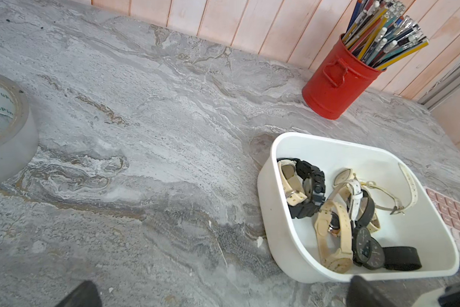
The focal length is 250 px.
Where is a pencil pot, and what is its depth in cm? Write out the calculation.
Position in the image: (342, 78)
Opposite edges: (319, 67), (355, 98)
Size in the image = sqrt((355 - 319)^2 + (98 - 67)^2) = 48 px
Physical size: about 8.1 cm
Depth = focal length * physical size / size in the image = 250 * 8.1 / 48 = 42.2 cm
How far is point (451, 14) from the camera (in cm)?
55.4
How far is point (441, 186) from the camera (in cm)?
49.7
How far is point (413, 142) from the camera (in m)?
0.553
